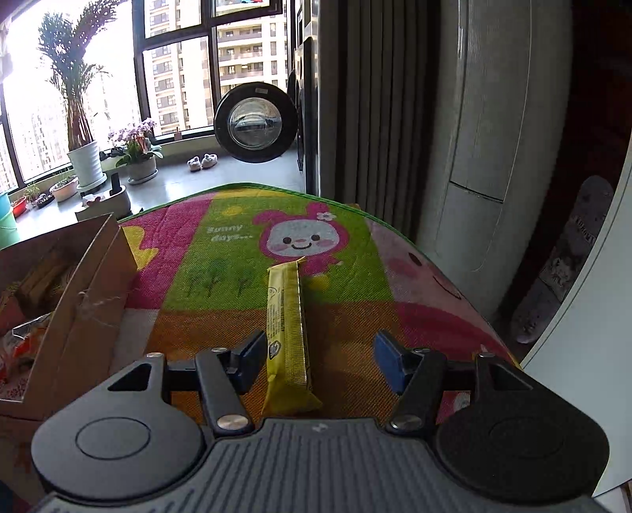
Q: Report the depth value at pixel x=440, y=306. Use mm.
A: 226 mm
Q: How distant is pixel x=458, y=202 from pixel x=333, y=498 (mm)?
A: 686 mm
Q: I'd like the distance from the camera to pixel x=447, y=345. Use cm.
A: 19.0 cm
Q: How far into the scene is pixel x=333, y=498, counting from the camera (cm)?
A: 3.7 cm
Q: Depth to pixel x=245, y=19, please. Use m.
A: 1.583 m
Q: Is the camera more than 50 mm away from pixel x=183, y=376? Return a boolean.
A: true
